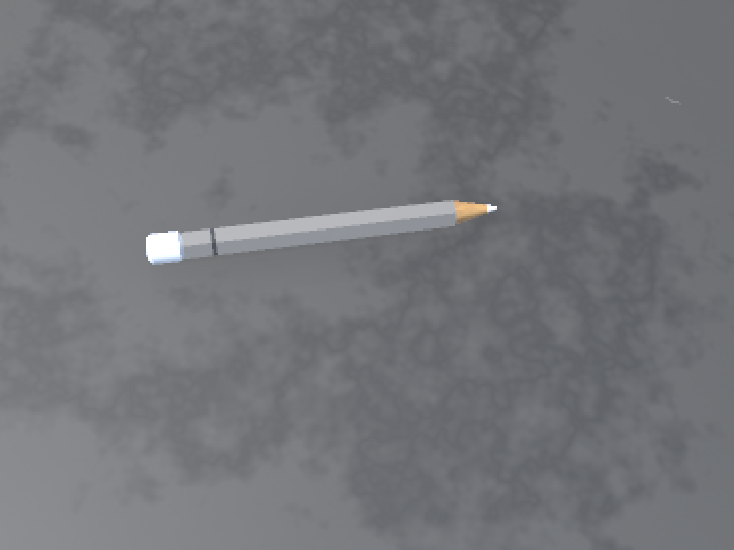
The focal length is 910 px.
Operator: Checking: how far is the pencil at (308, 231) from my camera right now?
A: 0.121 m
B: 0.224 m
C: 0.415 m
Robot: B: 0.224 m
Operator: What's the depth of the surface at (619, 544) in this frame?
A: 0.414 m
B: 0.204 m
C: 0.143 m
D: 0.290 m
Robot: B: 0.204 m
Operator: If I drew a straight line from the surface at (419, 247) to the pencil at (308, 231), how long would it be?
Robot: 0.029 m
